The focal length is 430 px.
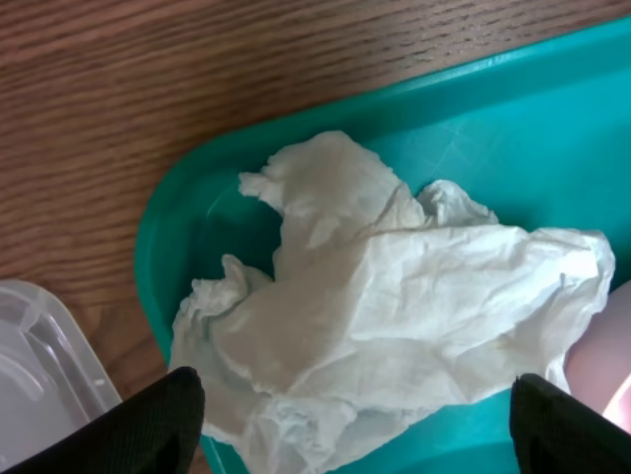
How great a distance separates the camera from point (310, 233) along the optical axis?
0.131 meters

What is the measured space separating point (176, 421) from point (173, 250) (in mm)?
75

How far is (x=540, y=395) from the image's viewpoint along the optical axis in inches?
3.06

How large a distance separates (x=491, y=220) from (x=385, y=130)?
1.74 inches

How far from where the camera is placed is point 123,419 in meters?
0.071

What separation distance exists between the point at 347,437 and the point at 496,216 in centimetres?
8.8

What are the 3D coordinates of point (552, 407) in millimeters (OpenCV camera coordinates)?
(43, 31, 73)

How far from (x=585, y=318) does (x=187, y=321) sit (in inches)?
4.67

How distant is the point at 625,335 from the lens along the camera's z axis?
0.115 metres

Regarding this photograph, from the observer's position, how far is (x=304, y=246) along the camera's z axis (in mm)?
133

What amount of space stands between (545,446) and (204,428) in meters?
0.094

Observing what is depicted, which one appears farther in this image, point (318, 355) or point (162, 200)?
point (162, 200)

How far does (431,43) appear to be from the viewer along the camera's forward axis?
0.438ft

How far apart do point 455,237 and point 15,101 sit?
153 millimetres

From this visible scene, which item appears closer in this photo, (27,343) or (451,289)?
(451,289)

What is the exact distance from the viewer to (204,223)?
6.04 inches

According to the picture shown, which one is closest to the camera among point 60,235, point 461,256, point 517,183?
point 461,256

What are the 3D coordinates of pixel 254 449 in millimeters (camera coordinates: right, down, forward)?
(-17, 62, 127)

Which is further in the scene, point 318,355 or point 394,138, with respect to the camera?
point 394,138

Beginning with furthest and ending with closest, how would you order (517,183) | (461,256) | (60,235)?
(60,235) > (517,183) > (461,256)

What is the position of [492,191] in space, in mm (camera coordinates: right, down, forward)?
(60, -15, 139)

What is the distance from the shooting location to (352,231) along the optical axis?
0.410 ft

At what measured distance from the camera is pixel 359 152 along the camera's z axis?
0.129 metres
